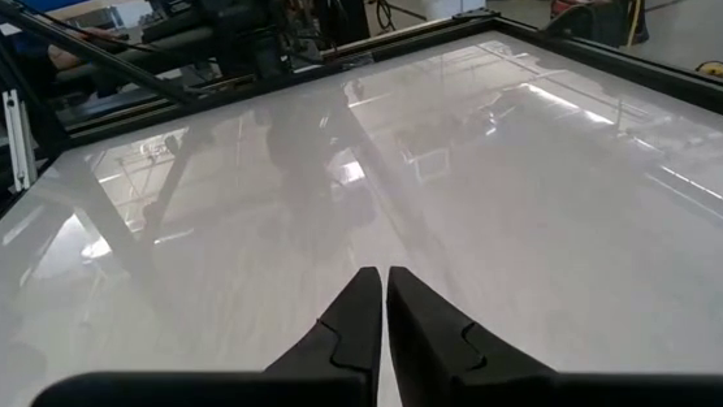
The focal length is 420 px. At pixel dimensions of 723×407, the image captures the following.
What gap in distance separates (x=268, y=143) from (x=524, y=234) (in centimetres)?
33.7

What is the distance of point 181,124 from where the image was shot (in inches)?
25.64

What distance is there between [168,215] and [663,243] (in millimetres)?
412

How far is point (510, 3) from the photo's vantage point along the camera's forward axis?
158.40 inches

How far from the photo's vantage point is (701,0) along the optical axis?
3086mm

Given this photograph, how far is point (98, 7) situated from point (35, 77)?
5.331 feet

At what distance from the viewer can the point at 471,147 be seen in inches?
15.88

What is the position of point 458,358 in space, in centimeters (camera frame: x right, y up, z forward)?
(1.4, -2.3, 6.2)

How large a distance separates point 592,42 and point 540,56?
0.059 m

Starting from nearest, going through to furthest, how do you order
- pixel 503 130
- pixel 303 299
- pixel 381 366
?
pixel 381 366, pixel 303 299, pixel 503 130

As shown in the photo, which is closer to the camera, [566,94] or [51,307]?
[51,307]

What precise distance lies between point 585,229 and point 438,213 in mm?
100

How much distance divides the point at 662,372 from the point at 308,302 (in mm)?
190

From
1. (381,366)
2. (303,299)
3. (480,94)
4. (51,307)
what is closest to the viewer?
(381,366)

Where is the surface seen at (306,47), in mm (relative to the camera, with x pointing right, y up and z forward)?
(-92, 259, 701)

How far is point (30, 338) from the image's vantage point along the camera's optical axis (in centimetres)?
30.5

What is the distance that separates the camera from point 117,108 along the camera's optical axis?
2.355 feet

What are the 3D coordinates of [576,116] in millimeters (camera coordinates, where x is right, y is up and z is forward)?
(204, 83, 408)

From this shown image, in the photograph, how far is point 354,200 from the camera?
14.56 inches

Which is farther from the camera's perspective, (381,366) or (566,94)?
(566,94)

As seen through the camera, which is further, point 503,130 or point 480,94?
point 480,94

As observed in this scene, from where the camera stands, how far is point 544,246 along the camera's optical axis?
27.1 centimetres

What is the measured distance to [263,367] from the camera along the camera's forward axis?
0.776 ft
